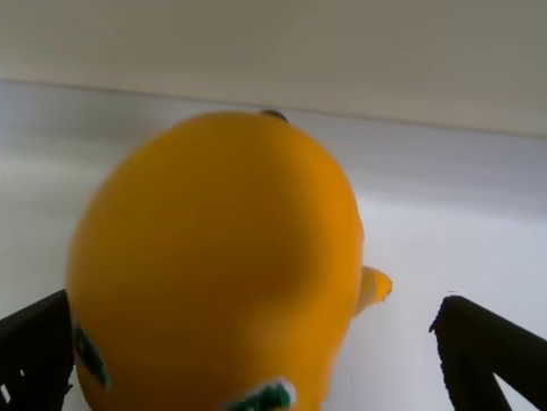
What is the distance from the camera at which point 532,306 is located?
0.187 metres

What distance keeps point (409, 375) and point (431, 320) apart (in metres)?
0.028

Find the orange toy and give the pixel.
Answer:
[211, 251]

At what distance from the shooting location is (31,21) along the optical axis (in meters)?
0.205

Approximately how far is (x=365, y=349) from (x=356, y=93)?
143 mm

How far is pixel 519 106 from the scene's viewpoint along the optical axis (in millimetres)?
223

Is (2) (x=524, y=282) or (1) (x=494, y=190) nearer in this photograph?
(2) (x=524, y=282)

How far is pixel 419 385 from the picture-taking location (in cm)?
16.6

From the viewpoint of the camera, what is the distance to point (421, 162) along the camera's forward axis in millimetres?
226

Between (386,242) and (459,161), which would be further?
(459,161)

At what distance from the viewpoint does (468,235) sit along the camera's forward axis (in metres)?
0.204

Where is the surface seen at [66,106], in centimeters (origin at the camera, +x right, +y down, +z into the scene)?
(-13.9, -6.7, 23.6)

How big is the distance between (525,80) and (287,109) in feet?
0.422

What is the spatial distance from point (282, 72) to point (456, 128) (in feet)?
0.376

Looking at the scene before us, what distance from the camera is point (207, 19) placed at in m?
0.193

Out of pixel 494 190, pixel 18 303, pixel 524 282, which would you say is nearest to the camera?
pixel 18 303

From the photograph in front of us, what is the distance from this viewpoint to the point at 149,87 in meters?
0.238

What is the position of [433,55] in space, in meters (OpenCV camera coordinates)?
(0.082, -0.078, 0.200)
